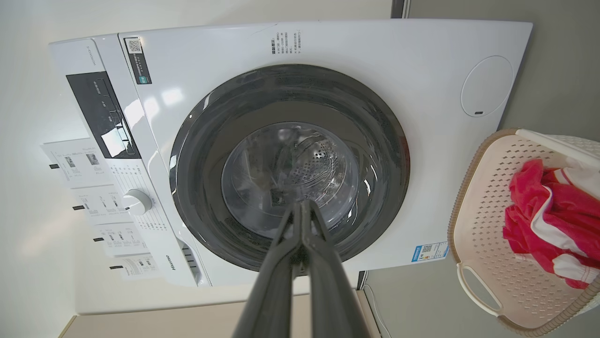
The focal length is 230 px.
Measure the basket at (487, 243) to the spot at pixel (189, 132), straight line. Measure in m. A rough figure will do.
I get 0.61m.

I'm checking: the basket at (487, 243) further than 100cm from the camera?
No

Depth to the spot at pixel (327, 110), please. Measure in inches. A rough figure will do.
Maybe 15in.

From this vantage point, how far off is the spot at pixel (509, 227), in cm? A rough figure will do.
That's 42cm.

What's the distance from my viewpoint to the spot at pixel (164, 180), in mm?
471mm or so.

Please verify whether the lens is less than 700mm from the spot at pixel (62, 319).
No

